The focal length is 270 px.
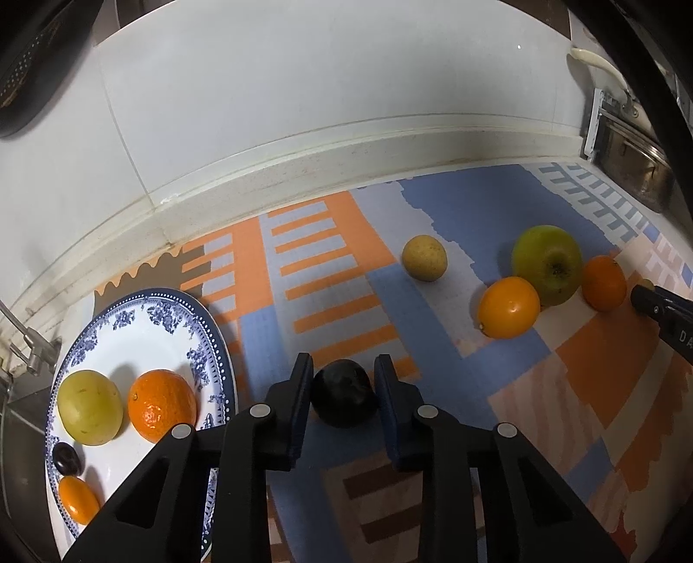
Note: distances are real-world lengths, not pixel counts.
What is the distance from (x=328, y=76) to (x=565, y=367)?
29.0 centimetres

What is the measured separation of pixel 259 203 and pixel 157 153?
0.120 m

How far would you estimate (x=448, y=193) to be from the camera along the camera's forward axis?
225mm

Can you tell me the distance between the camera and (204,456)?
0.204 feet

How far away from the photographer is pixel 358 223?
0.208 m

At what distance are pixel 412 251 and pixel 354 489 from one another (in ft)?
0.426

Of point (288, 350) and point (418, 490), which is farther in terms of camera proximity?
point (288, 350)

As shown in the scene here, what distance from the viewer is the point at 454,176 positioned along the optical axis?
24.4cm

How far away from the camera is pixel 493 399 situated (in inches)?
4.24

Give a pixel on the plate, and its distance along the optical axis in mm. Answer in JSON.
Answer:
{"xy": [130, 316], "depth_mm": 163}

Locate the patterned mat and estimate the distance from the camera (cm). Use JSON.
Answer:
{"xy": [328, 276], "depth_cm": 17.4}

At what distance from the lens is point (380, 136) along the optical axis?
0.771ft

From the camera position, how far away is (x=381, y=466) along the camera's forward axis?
0.319ft

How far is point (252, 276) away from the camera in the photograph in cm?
18.3

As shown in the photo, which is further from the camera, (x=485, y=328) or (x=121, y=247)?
(x=121, y=247)

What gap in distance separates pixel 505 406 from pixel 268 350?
0.129 meters

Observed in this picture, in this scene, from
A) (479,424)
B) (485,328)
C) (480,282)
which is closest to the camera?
(479,424)

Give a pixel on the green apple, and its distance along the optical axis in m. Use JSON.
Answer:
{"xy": [547, 263], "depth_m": 0.113}

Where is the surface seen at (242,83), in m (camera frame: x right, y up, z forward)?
(-0.088, 0.183, 0.165)

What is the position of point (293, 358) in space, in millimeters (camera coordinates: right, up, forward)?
(-27, -34, 138)

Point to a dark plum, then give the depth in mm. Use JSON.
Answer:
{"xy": [344, 399], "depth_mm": 99}
